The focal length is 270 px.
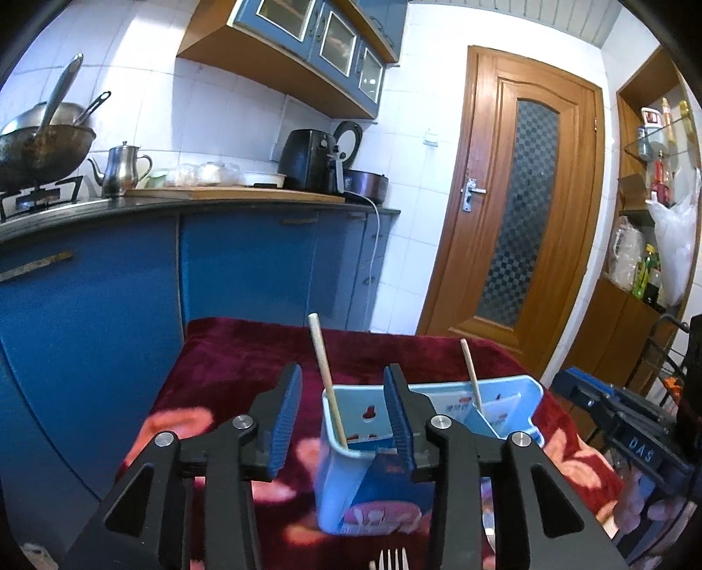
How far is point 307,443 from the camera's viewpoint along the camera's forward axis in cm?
23.9

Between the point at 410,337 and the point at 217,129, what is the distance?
103.0cm

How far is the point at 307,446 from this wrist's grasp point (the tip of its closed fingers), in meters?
0.15

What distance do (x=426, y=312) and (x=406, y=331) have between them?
7.52 inches

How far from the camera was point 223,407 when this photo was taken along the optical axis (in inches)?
10.03

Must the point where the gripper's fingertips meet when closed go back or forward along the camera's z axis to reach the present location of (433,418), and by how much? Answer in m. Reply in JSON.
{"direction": "back", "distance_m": 0.054}

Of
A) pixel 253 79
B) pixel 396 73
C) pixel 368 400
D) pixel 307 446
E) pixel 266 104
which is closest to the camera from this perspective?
pixel 368 400

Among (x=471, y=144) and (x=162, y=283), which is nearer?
(x=162, y=283)

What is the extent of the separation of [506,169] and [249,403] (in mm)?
1474

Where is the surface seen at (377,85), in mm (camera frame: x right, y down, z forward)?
(182, -1213, 1168)

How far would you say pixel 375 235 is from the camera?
1.27 metres

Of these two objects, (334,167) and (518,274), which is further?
(518,274)

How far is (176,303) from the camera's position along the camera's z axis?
44.6cm

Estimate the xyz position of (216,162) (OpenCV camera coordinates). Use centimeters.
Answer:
(-51.2, -54.9, 88.9)

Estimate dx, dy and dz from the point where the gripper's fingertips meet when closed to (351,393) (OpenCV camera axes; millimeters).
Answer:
(4, 28, 44)

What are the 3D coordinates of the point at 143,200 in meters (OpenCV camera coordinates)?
(-0.359, -0.178, 0.360)

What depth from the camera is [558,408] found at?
0.31 metres

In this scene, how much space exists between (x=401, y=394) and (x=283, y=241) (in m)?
0.65

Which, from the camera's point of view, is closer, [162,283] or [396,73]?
[162,283]

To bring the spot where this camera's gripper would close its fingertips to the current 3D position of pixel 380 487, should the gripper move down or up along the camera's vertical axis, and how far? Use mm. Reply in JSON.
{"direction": "down", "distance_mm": 70}

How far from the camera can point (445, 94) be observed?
1.11 m

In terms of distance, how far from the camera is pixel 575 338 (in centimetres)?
104.5

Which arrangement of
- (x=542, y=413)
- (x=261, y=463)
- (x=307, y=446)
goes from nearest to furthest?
(x=261, y=463)
(x=307, y=446)
(x=542, y=413)

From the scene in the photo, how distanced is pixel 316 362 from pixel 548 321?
1436 millimetres

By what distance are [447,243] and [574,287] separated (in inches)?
31.13

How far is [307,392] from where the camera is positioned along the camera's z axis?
0.31m

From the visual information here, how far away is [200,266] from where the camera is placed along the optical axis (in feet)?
1.56
